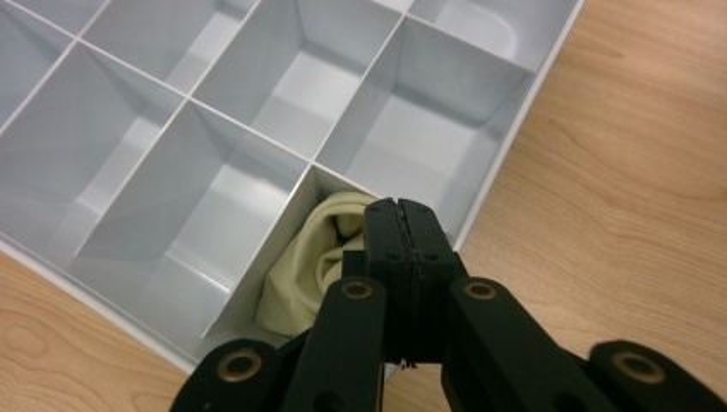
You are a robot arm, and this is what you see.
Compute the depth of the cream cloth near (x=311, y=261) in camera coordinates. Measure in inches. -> 5.7
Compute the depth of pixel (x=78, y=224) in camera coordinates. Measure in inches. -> 7.4
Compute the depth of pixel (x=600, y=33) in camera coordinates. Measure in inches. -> 8.7
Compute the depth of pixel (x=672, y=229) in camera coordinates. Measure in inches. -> 7.5
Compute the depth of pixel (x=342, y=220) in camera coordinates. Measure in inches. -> 5.7
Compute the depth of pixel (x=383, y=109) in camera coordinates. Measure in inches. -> 8.3
